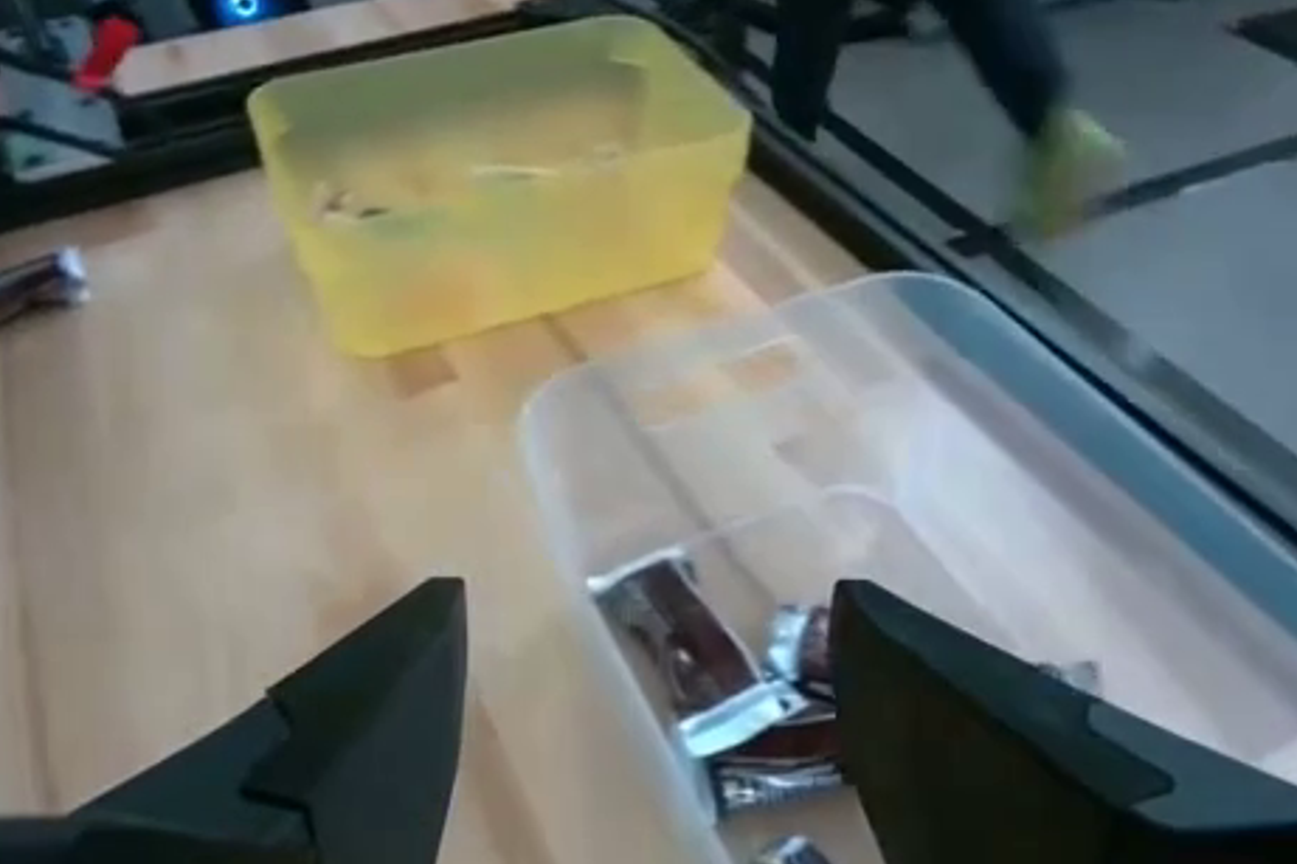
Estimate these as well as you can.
Set the gripper width for the yellow basket: how wide is it? In cm, please.

18.0

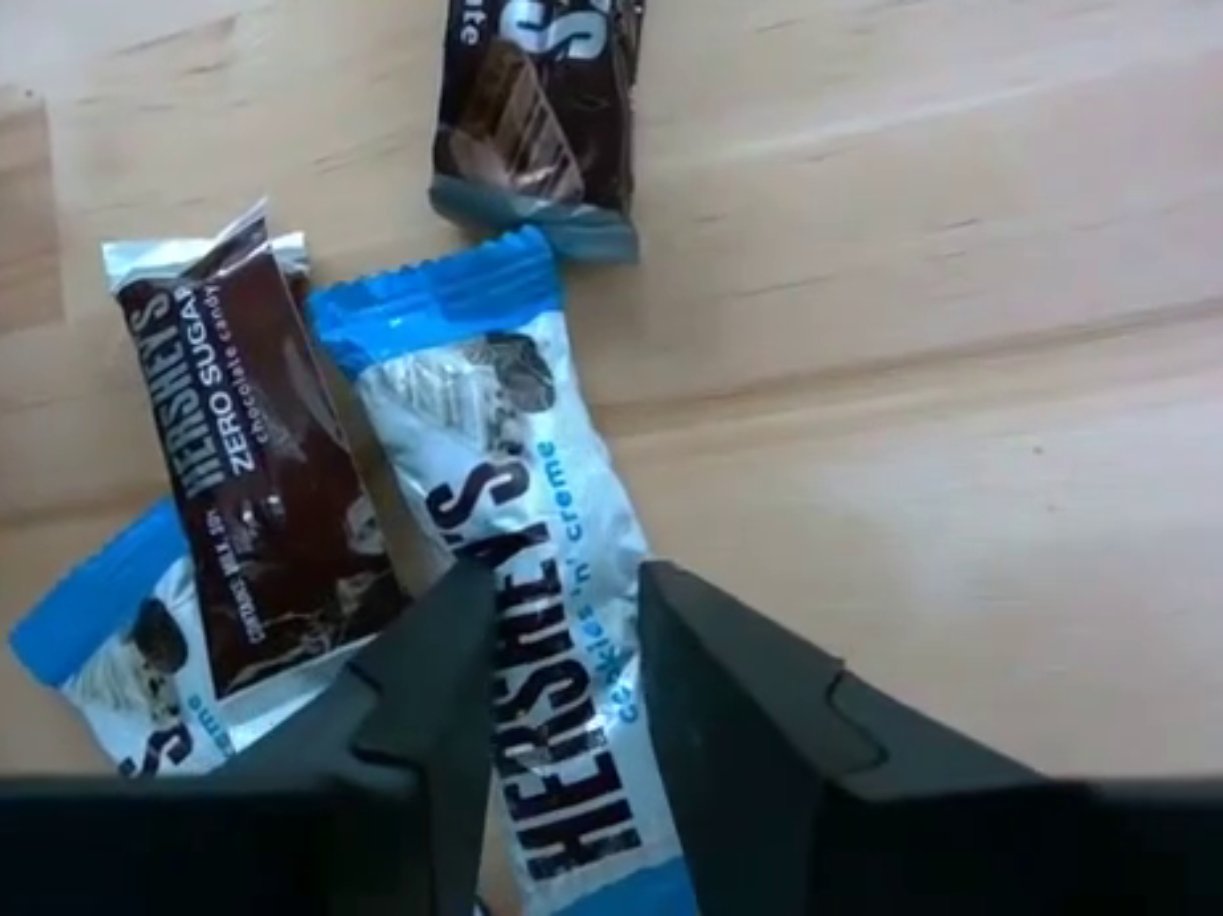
Set the gripper width for the dark brown candy bar at [300, 594]: how wide is it? In cm, please.

2.4

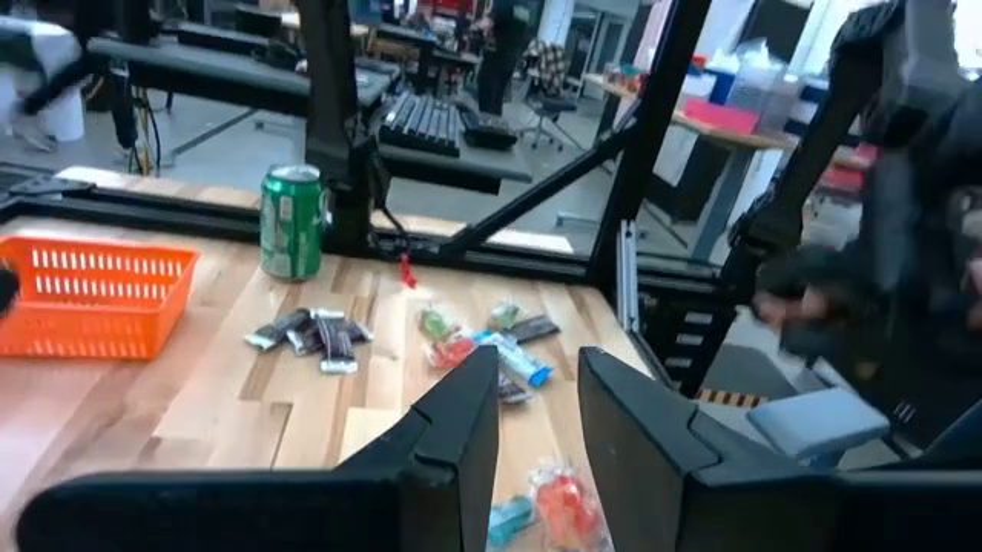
Set the gripper width for the green can: how wide is it? In cm, please.

6.0

